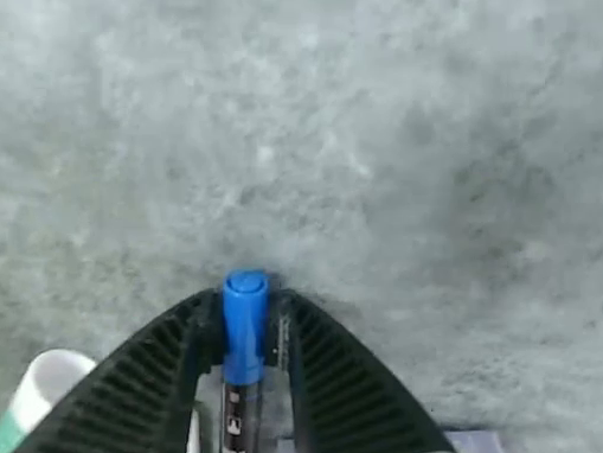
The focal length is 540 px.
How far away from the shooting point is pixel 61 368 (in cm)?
12.7

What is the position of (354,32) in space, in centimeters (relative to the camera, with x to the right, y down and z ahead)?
(0.9, -3.4, 9.7)

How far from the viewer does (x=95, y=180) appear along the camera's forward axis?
11.0 cm

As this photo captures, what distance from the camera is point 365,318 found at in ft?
0.41

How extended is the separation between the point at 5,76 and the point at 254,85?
47 mm

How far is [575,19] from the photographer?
0.316 feet

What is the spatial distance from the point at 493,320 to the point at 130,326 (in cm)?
8.5

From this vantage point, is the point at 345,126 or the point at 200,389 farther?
the point at 200,389

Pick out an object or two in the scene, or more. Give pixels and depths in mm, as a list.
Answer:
- blue-capped pen (244,293): 111 mm

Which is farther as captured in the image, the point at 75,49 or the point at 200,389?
the point at 200,389

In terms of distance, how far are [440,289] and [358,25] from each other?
0.06 metres

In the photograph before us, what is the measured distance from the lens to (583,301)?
0.12 m

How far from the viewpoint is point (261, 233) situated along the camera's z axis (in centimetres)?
11.6

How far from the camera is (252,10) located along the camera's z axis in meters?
0.10

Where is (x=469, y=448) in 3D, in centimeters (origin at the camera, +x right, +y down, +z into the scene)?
(4.3, 5.7, 13.9)

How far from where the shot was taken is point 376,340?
13.0 cm

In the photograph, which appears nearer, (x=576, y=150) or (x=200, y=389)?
(x=576, y=150)

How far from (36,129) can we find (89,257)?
0.099 ft
